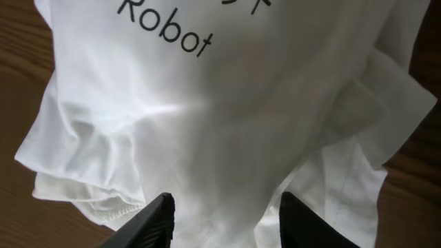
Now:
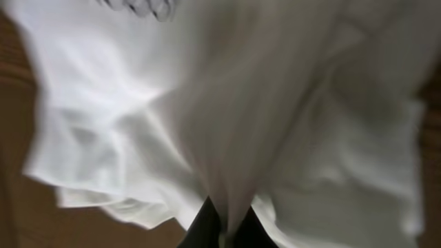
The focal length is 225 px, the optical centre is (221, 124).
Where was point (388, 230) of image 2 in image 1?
out of view
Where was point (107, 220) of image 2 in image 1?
[91, 228]
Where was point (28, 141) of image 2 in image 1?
[12, 135]
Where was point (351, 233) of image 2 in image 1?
out of view
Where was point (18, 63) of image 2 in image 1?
[20, 53]
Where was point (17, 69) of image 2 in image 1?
[17, 60]
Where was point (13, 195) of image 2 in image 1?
out of view
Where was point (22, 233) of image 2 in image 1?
out of view
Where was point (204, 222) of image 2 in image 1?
on the gripper
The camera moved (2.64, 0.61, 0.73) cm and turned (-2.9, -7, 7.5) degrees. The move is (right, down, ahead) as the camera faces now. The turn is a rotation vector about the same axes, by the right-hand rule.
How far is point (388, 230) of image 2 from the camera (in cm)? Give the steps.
Same point in image 1: out of view, so can't triangulate
Depth ≈ 12.2 cm
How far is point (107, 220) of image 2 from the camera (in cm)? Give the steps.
Same point in image 1: (91, 228)
Lens distortion: small
Corrected for the turn = (91, 228) rotated by (2.9, 7, -7.5) degrees = (140, 222)
Parallax in x = 140 - 107 = 33 px
Pixels from centre = 140 - 221 = -81 px
Depth = (focal length * move right - pixels from centre * move ahead) / parallax = (225 * 2.64 - (-81) * 0.73) / 33 = (594 - (-59.13)) / 33 = 653.13 / 33 = 19.8 cm
